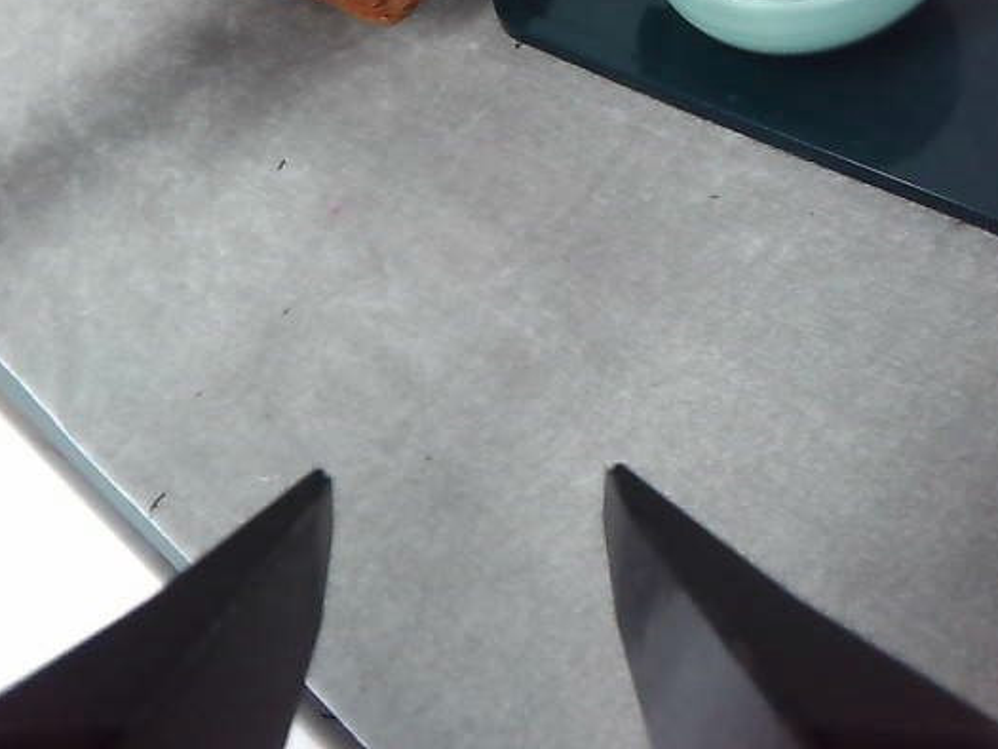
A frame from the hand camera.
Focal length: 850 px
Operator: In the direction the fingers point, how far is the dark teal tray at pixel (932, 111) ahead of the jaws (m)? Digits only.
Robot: 0.197
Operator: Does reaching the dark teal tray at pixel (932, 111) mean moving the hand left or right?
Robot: right
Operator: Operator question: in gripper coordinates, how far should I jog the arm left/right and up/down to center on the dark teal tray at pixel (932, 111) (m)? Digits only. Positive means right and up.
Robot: 0.162, 0.022
